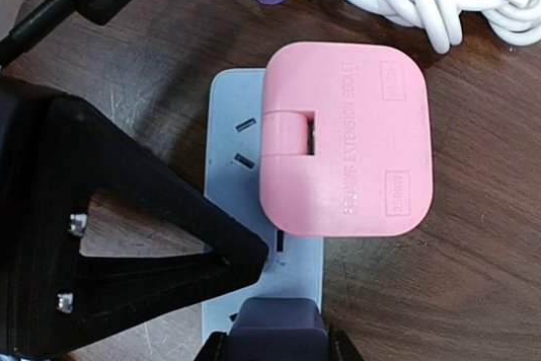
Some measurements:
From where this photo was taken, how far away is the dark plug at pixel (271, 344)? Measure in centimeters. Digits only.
8.4
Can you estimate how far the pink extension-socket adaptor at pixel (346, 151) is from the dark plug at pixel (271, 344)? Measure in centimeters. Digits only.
6.2
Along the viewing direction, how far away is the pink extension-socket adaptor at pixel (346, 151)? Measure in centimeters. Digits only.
10.6
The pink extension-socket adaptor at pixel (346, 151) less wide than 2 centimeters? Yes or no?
no
